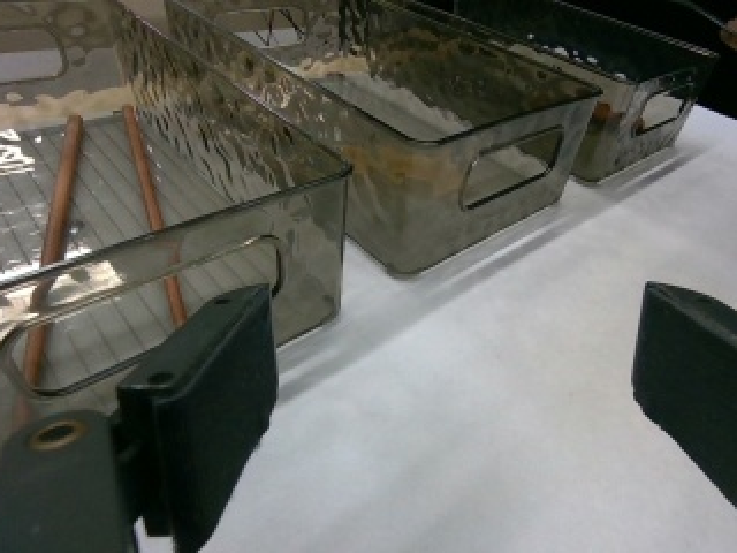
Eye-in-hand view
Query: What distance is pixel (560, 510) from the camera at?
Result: 16.7cm
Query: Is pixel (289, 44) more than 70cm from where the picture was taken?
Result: no
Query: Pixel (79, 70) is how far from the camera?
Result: 34.6cm
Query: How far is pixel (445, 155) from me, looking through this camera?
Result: 21.5cm
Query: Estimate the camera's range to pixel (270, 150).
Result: 23.1cm
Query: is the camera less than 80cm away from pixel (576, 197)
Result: yes
